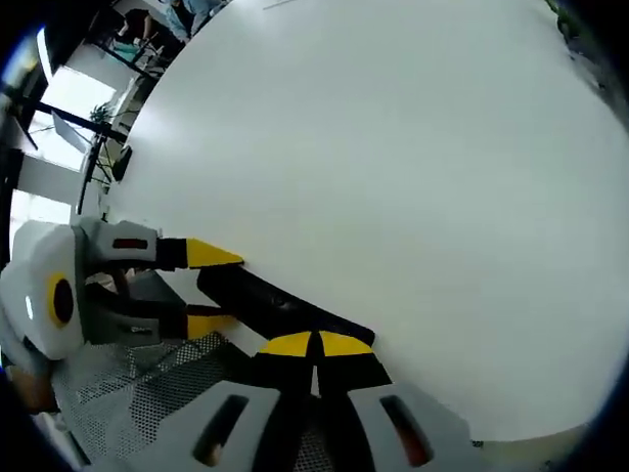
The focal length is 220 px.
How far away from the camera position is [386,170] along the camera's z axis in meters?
0.140

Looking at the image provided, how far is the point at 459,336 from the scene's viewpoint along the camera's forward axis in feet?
0.348

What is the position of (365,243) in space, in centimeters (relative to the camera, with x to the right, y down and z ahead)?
(3.4, 0.5, 14.0)

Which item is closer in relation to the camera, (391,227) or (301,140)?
(391,227)

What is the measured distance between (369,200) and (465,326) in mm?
109

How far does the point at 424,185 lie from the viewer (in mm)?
129

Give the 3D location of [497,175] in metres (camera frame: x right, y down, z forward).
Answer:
(0.129, -0.042, 0.107)

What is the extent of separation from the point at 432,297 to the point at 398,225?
5.2cm

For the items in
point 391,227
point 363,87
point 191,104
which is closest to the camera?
point 391,227

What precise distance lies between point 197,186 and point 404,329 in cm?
24.6

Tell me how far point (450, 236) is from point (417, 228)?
0.075 feet

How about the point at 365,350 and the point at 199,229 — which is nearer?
the point at 365,350

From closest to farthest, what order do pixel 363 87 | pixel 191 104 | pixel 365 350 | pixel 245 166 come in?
pixel 365 350 → pixel 363 87 → pixel 245 166 → pixel 191 104

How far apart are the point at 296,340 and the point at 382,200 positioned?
0.335 feet

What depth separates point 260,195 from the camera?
18.0cm

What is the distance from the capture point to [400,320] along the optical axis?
124 mm

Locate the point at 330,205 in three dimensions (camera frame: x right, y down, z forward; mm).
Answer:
(12, -22, 154)

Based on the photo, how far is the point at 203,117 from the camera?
0.809 ft

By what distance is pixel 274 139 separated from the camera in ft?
0.601

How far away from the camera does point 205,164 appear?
221mm

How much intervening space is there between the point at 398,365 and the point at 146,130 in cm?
64.3

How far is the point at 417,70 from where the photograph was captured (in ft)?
0.448

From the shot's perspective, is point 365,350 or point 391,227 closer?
point 365,350
